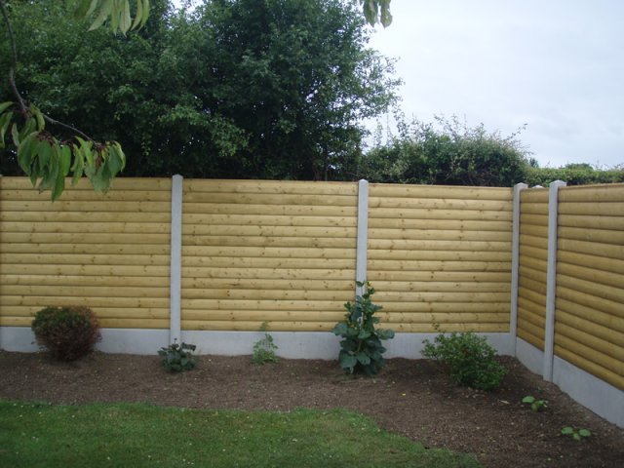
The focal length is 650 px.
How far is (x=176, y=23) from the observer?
26.7 ft

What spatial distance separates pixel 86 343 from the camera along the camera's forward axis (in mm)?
7500

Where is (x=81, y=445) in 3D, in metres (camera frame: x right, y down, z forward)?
(-1.84, 1.69, 5.23)

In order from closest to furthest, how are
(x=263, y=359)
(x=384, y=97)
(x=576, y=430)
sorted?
(x=576, y=430) < (x=263, y=359) < (x=384, y=97)

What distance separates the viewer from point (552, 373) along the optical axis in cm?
693

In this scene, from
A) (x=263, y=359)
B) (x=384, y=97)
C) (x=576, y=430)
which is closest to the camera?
(x=576, y=430)

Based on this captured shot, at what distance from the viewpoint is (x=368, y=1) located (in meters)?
4.08

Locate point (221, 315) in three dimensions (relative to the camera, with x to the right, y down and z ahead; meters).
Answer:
(-1.09, 0.98, 7.91)

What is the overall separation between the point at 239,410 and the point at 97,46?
473cm

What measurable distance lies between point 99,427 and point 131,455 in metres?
0.74

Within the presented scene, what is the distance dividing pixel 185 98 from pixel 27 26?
111 inches

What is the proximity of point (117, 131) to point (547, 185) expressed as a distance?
6473 mm

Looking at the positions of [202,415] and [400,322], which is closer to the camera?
[202,415]

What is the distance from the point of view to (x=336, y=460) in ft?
16.3

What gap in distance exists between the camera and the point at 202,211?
25.8 ft

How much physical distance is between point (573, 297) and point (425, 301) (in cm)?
198

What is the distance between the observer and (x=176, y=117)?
24.2 ft

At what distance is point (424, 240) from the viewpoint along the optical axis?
7992 mm

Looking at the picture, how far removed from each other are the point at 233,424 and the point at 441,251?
11.5 feet

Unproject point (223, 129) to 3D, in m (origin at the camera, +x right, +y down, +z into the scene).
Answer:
(-1.06, -1.26, 7.85)

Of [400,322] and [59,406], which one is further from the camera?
[400,322]

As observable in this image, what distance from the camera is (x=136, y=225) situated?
25.8 ft

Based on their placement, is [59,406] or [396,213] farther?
[396,213]
